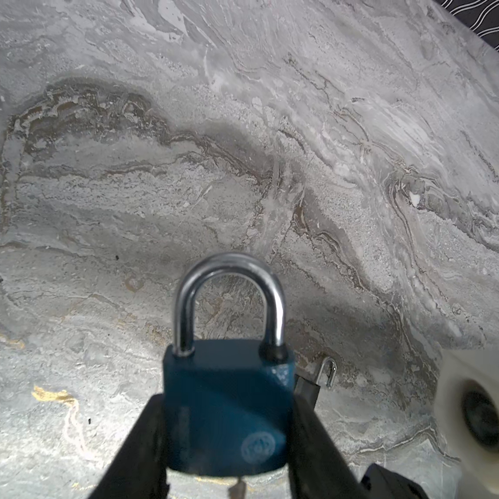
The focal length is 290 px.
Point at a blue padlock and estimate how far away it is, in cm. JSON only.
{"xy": [230, 380], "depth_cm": 7.9}
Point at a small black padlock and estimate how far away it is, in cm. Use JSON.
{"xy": [308, 387], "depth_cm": 29.0}
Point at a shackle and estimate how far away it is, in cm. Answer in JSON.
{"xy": [224, 263], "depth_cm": 8.0}
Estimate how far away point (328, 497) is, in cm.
6.0
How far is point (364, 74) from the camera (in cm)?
37.6
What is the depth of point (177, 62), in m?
0.271
